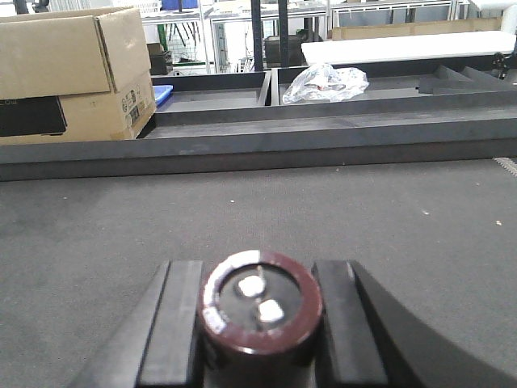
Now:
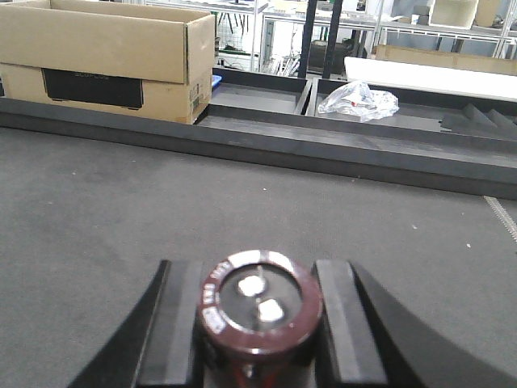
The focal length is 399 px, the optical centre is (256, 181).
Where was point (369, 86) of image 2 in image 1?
[332, 65]
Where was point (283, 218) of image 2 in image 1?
[260, 234]
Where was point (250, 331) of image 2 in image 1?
moved
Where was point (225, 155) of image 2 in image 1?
[179, 169]
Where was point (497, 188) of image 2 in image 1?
[508, 146]
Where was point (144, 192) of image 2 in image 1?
[77, 236]
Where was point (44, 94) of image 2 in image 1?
out of view
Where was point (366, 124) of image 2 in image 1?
[338, 103]
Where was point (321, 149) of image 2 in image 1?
[292, 140]
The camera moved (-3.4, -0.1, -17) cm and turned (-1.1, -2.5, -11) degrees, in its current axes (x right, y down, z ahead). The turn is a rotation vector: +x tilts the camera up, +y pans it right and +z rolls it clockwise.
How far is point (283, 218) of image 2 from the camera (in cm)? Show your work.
Match in image 1: (260, 234)
Lens distortion: small
Without the rotation = (260, 234) rotated by (1.1, 2.5, 11) degrees = (268, 228)
Parallax in x = 268 − 283 = -15 px
Pixels from centre = 268 − 256 = 12 px
Depth = (focal length × move right − pixels from centre × move ahead) ÷ parallax = (399 × (-3.4) − 12 × (-17)) ÷ (-15) = (-1356.6 − (-204)) ÷ (-15) = -1152.6 ÷ (-15) = 76.8 cm
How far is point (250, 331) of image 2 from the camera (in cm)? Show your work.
Match in image 1: it moved, so can't triangulate
Estimated depth ≈ 8.5 cm
